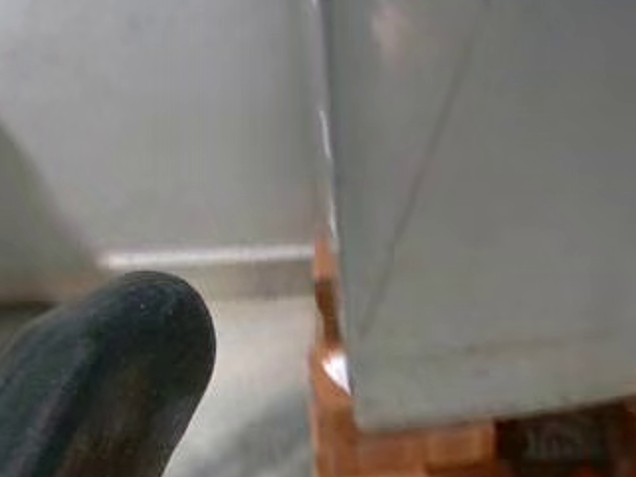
The spot at pixel 389,190 lies at roughly 63 cm from the camera.
In the real scene, the spot at pixel 246,4 and the spot at pixel 526,282 are separated by 54 cm, point to point.
From the viewpoint of this photo, the spot at pixel 246,4 is 104 cm away.
